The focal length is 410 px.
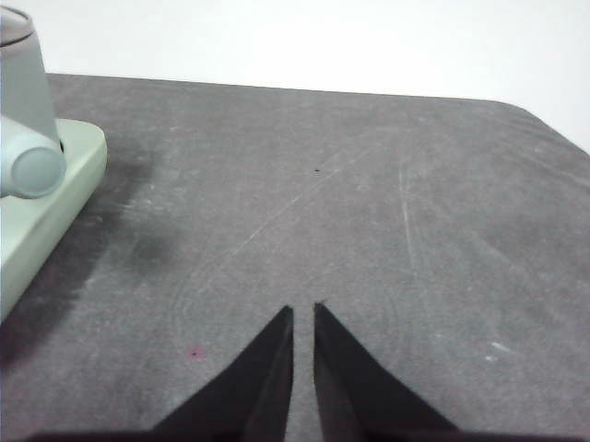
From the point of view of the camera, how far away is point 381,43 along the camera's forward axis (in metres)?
0.660

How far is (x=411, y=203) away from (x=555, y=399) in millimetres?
213

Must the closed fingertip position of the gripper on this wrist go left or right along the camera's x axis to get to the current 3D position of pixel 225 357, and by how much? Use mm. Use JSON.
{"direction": "left", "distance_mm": 46}

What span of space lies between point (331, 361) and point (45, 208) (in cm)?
24.2

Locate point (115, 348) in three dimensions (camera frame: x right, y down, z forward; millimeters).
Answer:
(-109, 75, 243)

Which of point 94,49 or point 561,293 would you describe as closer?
point 561,293

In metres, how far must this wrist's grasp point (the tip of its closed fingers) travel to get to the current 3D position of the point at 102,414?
0.150

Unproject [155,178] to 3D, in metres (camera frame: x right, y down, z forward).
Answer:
(-0.144, -0.041, 0.409)

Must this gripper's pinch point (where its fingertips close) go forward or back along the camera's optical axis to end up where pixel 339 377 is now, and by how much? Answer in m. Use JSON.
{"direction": "back", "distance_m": 0.042}

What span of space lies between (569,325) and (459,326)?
8.1 cm

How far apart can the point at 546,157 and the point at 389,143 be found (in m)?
0.206

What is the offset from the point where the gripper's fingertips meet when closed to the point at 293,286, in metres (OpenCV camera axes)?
(-0.007, 0.019, 0.176)

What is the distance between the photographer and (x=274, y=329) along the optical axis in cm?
10.4

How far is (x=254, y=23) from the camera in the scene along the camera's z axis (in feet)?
2.086

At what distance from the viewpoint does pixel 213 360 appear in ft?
0.796

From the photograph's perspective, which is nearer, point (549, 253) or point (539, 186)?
point (549, 253)

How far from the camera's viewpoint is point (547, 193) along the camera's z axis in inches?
17.90

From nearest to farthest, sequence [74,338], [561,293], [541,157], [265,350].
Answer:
[265,350]
[74,338]
[561,293]
[541,157]

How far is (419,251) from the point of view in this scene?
13.69 inches

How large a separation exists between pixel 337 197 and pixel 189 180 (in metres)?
0.148

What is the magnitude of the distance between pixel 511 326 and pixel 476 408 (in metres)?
0.078

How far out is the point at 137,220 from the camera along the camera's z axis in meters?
0.349

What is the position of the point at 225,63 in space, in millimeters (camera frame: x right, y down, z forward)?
(-123, -249, 664)

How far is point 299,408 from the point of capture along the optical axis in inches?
8.77

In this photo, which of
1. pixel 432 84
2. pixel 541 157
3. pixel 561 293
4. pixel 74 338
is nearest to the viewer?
pixel 74 338

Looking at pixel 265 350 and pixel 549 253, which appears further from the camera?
pixel 549 253

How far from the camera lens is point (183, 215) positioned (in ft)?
1.182
